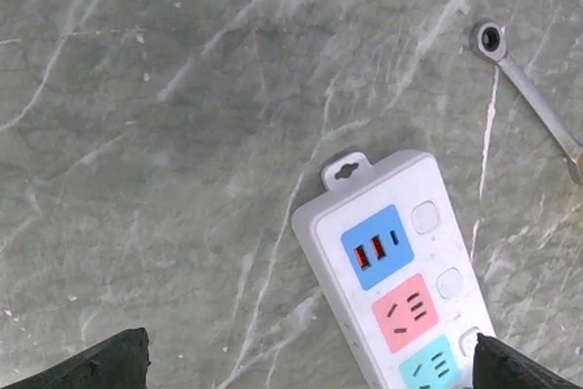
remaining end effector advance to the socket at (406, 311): 0.096 metres
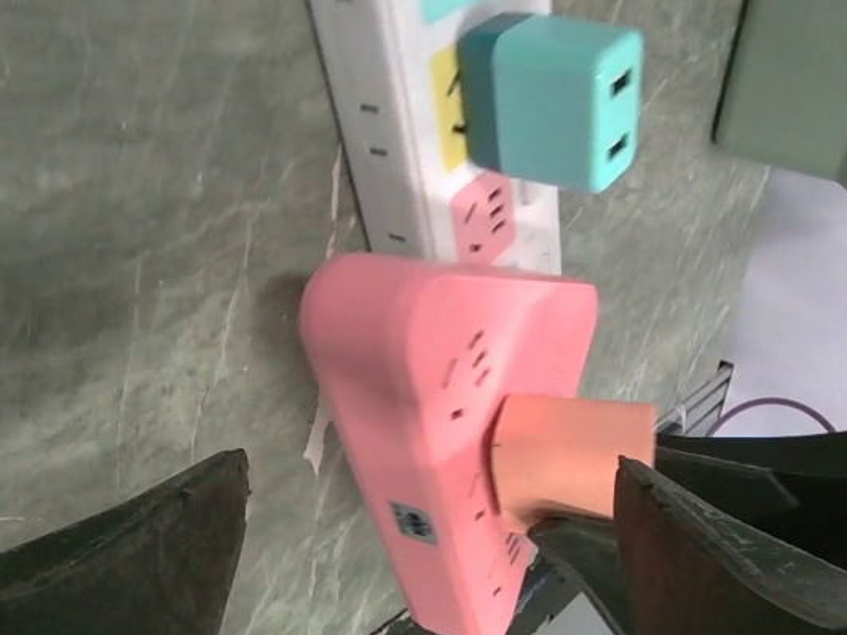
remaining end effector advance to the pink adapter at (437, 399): 0.020 metres
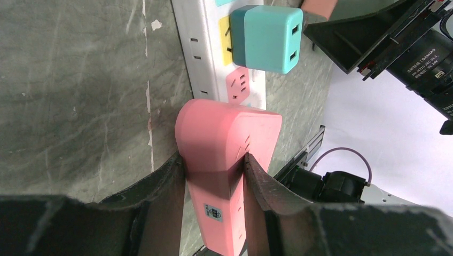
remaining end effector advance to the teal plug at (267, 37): 0.063 metres
